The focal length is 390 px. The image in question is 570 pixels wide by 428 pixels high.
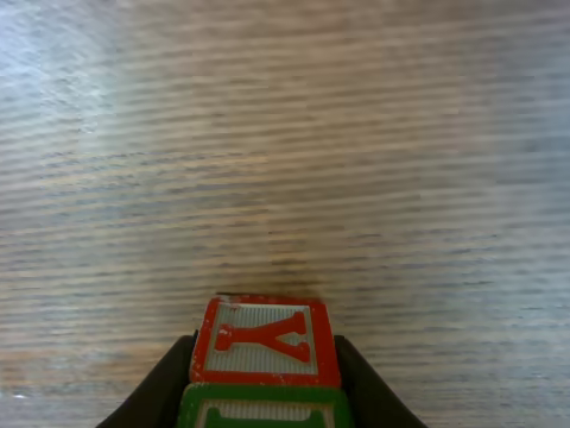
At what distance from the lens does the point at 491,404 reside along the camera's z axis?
114 mm

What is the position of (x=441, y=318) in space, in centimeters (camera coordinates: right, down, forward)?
(4.1, 2.7, 10.3)

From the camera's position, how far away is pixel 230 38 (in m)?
0.079

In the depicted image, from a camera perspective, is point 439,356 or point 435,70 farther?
point 439,356

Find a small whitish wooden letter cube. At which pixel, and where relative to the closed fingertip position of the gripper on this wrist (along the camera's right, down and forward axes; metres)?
[266, 337], offset (0.001, -0.008, -0.012)

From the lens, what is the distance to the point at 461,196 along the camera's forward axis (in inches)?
3.59

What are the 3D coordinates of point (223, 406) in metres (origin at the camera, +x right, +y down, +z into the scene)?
(-0.011, 0.034, 0.068)

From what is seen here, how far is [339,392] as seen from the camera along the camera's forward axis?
7.2 cm

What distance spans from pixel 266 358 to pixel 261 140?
0.152 feet

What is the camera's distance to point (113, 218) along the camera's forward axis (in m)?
0.094

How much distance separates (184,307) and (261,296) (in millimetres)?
22

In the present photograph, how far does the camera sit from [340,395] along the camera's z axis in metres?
0.072

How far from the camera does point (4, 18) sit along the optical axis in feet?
0.253

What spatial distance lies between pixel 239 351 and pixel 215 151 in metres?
0.044

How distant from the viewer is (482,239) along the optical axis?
0.095m

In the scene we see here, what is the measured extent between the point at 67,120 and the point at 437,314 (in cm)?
10.3

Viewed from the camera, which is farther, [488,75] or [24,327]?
[24,327]
